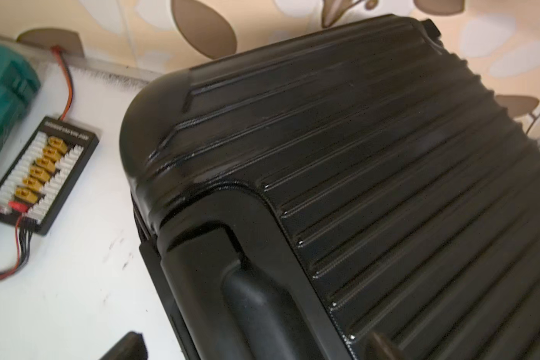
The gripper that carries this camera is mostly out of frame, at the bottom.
To reach the suitcase @ column 385, row 269, the hand has to go right.
The suitcase @ column 385, row 269 has a depth from the camera of sixteen centimetres.
